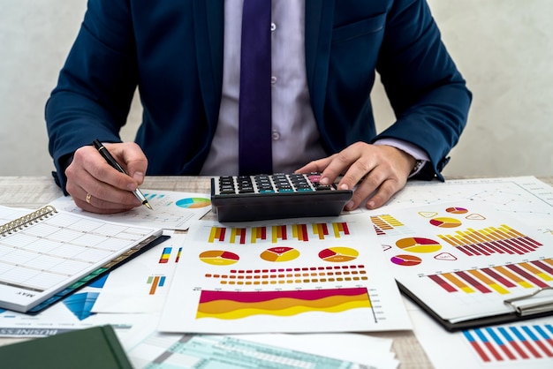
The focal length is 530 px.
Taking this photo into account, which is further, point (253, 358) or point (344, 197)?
point (344, 197)

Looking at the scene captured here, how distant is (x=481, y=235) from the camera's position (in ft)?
1.93

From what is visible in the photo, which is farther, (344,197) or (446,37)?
(446,37)

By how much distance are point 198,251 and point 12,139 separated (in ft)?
4.31

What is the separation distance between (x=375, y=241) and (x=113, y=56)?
0.60 meters

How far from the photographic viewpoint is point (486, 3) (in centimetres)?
149

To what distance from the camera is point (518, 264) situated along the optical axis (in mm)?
510

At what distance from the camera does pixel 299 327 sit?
0.42m

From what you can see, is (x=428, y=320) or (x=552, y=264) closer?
(x=428, y=320)

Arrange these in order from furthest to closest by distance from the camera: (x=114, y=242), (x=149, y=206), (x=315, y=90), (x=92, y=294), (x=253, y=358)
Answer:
(x=315, y=90) > (x=149, y=206) > (x=114, y=242) > (x=92, y=294) > (x=253, y=358)

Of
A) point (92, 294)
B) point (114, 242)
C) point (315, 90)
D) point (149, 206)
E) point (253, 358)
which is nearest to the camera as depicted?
point (253, 358)

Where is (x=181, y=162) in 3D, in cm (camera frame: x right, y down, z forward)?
(-18, -4, 97)

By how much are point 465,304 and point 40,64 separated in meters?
1.48

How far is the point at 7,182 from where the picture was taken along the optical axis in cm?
82

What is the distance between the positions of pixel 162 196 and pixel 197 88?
0.23 m

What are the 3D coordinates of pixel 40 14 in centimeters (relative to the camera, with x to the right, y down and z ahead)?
(-68, -49, 151)

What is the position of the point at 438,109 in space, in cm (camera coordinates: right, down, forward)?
(28, -13, 92)

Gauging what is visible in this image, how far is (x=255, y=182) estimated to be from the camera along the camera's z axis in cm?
66

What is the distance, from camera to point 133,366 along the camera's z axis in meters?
0.37

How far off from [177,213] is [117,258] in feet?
0.50

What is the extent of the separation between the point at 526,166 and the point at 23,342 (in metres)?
1.60

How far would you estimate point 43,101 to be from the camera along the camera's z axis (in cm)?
160

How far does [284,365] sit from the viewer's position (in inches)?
14.8
